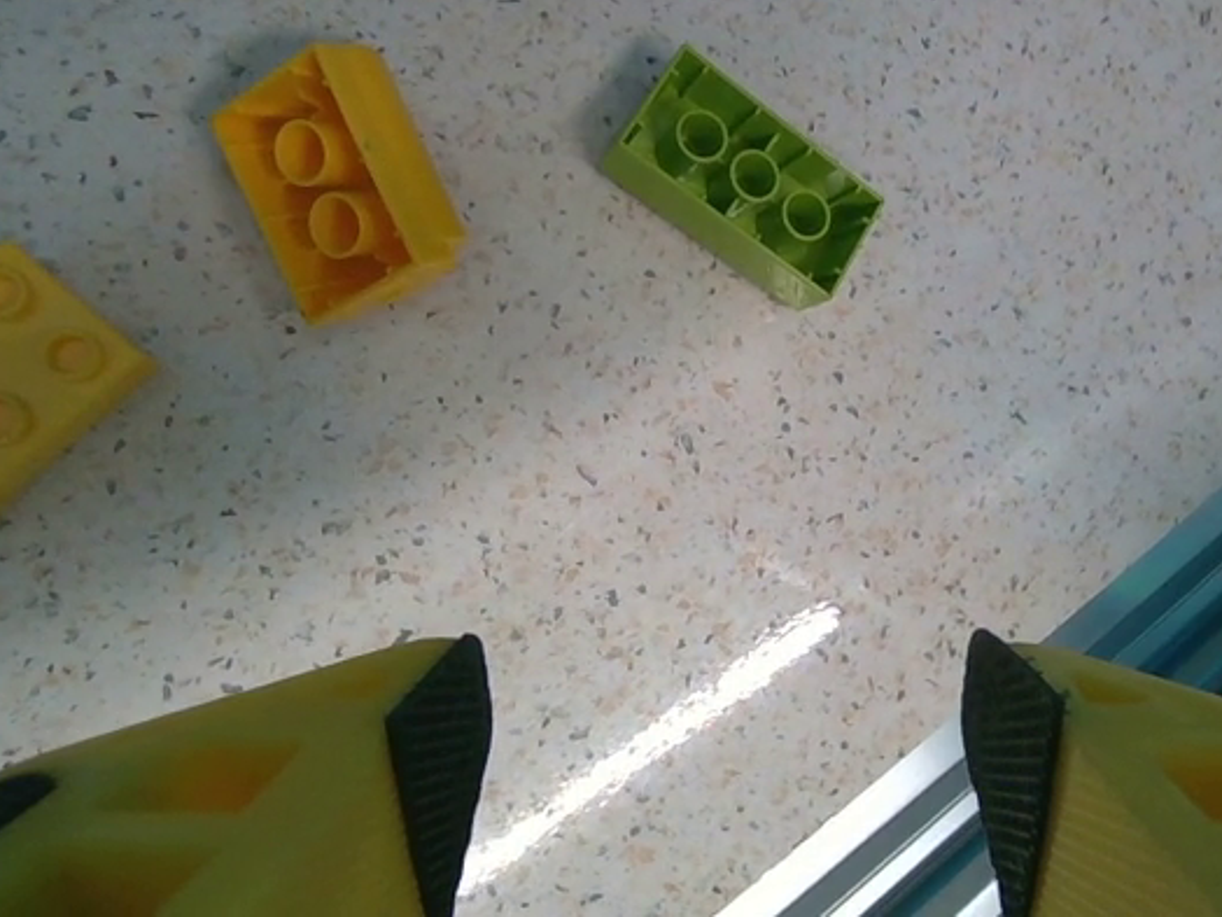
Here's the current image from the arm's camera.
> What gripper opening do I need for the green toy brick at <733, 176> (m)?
0.035 m
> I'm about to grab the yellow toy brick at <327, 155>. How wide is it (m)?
0.036 m
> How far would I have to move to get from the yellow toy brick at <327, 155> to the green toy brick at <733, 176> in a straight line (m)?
0.090 m
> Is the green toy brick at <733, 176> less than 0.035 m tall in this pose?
yes
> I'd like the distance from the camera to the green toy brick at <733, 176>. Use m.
0.217 m
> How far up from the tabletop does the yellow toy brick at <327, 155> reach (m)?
0.036 m
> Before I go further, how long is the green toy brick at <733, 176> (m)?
0.063 m
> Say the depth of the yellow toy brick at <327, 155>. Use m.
0.177 m
